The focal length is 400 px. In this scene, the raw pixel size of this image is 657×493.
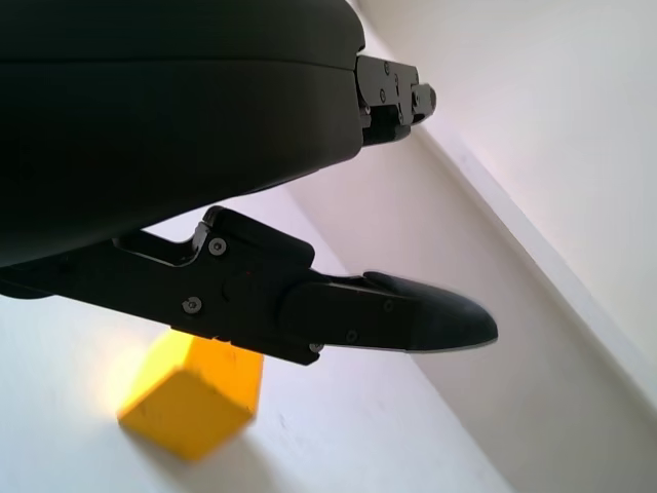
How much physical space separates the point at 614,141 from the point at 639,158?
1.13 inches

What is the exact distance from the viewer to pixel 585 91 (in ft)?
1.343

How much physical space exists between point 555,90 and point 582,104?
0.098 feet

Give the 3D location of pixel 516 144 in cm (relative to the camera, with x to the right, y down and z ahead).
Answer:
(20.5, -10.9, 43.4)

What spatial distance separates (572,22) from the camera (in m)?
0.412

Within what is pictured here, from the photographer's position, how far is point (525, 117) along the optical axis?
0.427 meters

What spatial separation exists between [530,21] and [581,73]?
77 mm

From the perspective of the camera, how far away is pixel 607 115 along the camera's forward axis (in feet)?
1.336

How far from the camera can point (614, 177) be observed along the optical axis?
40.8 centimetres

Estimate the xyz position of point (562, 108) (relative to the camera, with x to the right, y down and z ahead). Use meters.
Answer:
(0.244, -0.142, 0.415)

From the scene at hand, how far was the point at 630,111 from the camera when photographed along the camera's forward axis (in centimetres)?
40.4

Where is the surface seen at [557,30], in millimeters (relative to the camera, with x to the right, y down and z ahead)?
(239, -222, 414)

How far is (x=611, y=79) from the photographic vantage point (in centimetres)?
40.6

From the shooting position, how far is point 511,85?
16.79 inches

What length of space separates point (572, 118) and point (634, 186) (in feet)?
0.302

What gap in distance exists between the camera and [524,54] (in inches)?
16.54
